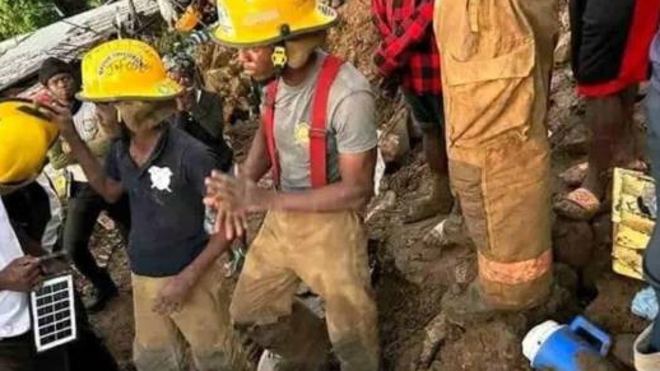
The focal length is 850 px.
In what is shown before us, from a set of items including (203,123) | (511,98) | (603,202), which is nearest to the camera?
(511,98)

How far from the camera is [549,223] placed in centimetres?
307

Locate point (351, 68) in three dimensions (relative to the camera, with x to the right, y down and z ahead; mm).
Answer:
(73, -408, 2983)

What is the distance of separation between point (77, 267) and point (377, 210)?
5.72 ft

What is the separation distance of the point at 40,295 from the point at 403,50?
1.76 m

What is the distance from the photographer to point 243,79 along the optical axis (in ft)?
25.8

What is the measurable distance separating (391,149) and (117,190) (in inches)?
86.2

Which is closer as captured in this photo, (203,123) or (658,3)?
(658,3)

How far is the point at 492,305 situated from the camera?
125 inches

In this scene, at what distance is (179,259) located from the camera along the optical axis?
3.28 meters

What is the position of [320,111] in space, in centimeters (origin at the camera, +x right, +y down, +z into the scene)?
(-3, -25, 290)

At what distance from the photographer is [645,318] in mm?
3184

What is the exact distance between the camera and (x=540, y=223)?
3017 mm

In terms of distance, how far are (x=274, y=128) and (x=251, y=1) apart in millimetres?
457

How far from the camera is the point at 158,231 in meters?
3.26

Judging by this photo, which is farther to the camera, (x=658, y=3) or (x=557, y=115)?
(x=557, y=115)

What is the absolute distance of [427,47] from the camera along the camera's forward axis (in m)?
3.60

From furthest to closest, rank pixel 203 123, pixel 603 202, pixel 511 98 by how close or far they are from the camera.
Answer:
pixel 203 123 → pixel 603 202 → pixel 511 98

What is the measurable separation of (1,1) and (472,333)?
51.6 feet

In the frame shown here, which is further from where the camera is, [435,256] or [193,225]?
[435,256]

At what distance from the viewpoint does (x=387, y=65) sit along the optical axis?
12.2ft

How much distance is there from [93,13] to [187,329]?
1059 cm

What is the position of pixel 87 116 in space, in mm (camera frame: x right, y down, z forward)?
(-1416, -401, 4972)
